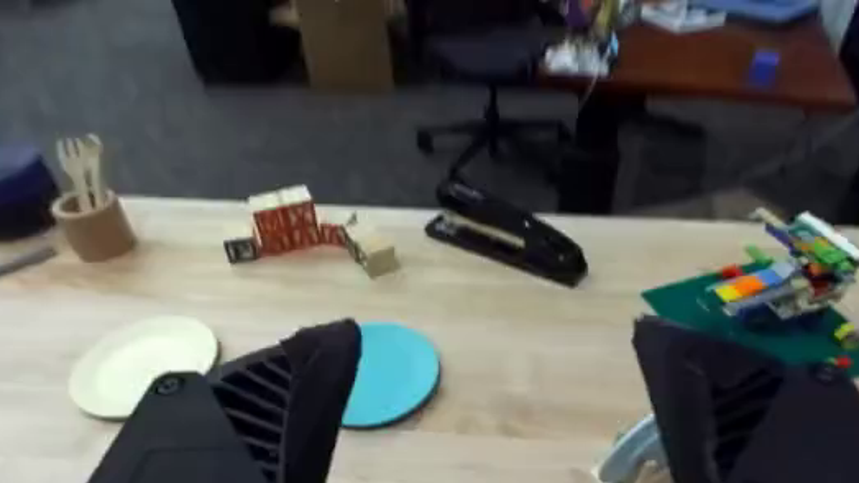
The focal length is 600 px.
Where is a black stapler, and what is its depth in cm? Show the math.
Position in the image: (480, 222)
Endpoints: (442, 207), (584, 259)
Size in the image = √((584 − 442)² + (259 − 207)²) = 151 px
Physical size ≈ 16.1 cm
Distance = focal length × physical size / size in the image = 600 × 16.1 / 151 = 64.0 cm
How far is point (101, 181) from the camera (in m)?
0.63
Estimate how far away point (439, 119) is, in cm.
294.6
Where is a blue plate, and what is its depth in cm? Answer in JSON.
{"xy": [396, 378], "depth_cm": 50.1}
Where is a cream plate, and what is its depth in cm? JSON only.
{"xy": [166, 344], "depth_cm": 53.7}
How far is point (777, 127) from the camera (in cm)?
281.0
